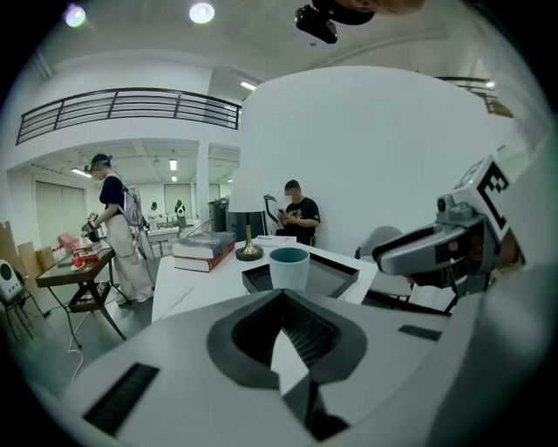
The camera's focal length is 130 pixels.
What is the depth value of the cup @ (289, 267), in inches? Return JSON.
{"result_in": 8}
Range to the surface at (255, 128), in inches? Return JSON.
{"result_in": 90}
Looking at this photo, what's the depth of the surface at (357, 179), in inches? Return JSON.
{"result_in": 47}
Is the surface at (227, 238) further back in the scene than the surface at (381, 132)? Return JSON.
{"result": false}
